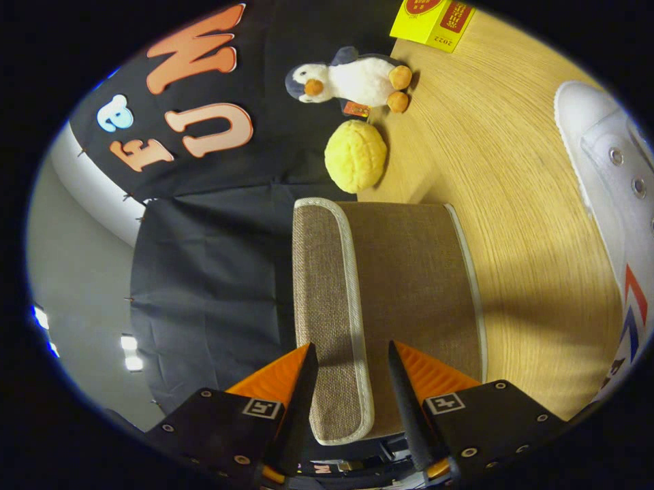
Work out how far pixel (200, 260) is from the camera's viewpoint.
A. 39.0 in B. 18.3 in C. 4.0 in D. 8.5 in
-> A
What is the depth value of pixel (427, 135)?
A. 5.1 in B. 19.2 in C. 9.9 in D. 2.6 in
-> C
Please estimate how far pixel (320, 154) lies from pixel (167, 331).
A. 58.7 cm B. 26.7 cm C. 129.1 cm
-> C
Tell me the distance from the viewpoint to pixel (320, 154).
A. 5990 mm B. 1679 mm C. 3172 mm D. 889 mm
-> D
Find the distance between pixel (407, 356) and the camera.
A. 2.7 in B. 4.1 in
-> B
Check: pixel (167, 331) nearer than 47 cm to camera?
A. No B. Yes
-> A
